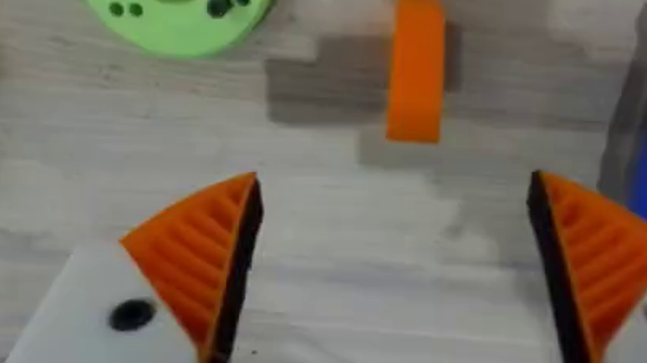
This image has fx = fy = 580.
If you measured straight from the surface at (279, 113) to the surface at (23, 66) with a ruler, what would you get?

They're about 5.1 inches apart.

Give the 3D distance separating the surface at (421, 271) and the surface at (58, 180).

Approximately 8.2 inches.

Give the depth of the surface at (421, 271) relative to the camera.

13.4 inches, roughly.

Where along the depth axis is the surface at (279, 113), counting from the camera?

It's about 11.9 inches away.

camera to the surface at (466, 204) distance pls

That's 12.4 inches.

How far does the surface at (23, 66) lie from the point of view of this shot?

It's 12.0 inches away.

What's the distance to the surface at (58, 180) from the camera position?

Depth: 13.2 inches.

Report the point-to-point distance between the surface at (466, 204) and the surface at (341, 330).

Looks like 4.6 inches.

